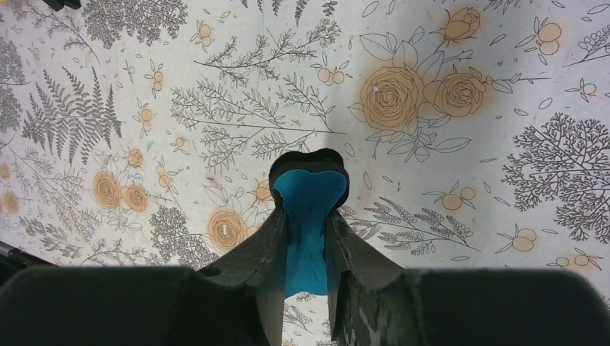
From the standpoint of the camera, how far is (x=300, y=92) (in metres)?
0.227

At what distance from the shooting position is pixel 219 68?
24.9 cm

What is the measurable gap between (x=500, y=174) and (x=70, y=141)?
391 millimetres

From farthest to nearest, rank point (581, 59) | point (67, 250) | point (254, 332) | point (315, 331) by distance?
point (67, 250) > point (315, 331) > point (581, 59) > point (254, 332)

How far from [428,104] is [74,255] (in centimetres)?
40.2

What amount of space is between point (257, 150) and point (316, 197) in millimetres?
127

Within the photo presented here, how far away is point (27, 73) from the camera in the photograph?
338 millimetres

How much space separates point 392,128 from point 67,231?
373 millimetres

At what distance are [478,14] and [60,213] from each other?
438mm

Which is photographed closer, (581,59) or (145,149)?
(581,59)

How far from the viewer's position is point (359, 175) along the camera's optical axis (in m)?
0.221

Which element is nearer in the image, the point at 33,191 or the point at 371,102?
the point at 371,102

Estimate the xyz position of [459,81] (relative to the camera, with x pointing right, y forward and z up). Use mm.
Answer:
(93, 188, 55)

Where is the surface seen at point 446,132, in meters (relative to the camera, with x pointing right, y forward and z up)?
(0.088, 0.196, 0.025)

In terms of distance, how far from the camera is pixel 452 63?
0.188 m

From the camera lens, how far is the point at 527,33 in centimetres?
17.2

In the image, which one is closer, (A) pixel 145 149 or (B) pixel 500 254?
(B) pixel 500 254

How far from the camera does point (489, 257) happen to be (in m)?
0.198

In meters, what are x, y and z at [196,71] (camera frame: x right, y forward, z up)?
(-0.088, 0.258, 0.082)

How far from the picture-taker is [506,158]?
0.185m

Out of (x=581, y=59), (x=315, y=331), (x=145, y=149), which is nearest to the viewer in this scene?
(x=581, y=59)

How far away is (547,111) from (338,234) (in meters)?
0.153

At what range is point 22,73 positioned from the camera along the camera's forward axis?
13.40 inches
